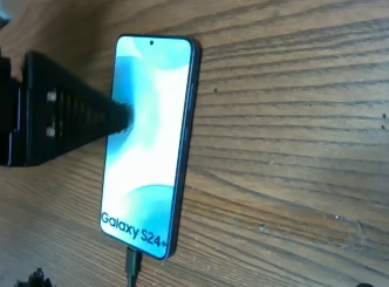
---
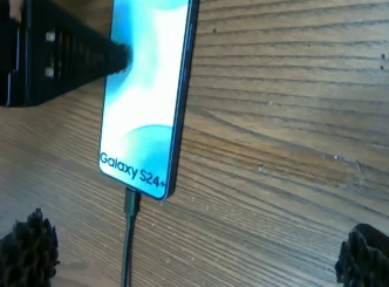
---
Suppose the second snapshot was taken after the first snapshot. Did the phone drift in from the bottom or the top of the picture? the bottom
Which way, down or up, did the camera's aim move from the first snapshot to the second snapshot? down
